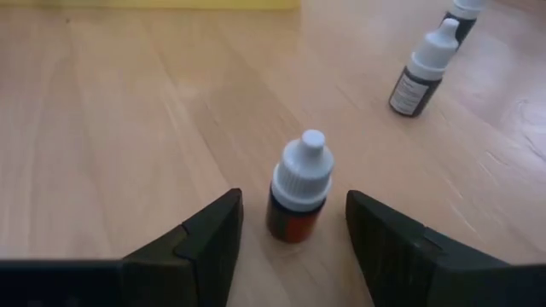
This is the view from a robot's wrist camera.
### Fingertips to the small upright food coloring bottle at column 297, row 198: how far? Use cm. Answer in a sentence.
I estimate 3.4 cm.

